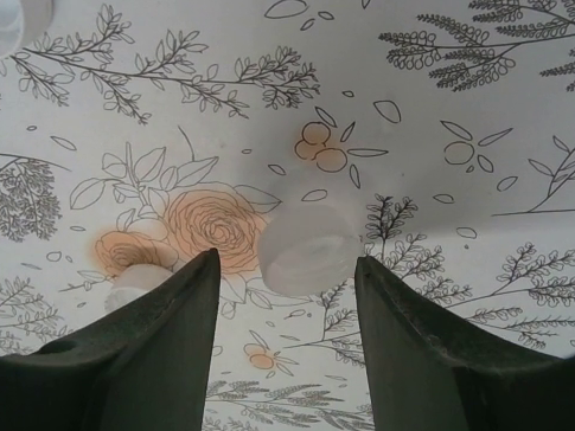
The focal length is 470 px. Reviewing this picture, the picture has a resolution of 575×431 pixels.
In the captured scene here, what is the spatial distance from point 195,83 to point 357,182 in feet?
0.187

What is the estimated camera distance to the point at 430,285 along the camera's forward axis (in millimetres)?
165

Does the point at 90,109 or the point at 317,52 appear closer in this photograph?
the point at 317,52

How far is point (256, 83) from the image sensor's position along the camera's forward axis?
0.131 m

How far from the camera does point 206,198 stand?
158 mm

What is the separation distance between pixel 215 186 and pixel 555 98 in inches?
4.04

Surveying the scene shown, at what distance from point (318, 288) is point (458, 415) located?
10.0cm

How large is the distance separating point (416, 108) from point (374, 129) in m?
0.013

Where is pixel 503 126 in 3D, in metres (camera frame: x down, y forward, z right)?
(-0.024, 0.126, 0.059)

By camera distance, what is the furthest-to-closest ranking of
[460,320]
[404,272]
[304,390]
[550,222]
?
[304,390]
[404,272]
[550,222]
[460,320]

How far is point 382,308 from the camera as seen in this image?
0.334ft

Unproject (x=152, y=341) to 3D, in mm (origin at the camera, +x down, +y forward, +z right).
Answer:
(21, 79, -23)

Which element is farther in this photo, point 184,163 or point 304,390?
point 304,390

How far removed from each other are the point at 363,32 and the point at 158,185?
0.084 metres

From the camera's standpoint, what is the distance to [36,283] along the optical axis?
203 mm

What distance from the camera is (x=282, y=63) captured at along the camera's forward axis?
12.6 centimetres

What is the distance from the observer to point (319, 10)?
0.382ft

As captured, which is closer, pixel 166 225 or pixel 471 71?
pixel 471 71

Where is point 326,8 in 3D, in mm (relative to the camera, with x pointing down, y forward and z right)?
(-52, 116, 10)

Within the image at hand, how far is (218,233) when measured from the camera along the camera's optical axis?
0.167 metres

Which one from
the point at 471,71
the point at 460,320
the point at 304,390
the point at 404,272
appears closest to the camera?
the point at 460,320

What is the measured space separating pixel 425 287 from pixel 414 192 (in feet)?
0.133

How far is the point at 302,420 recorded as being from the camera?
23.1cm
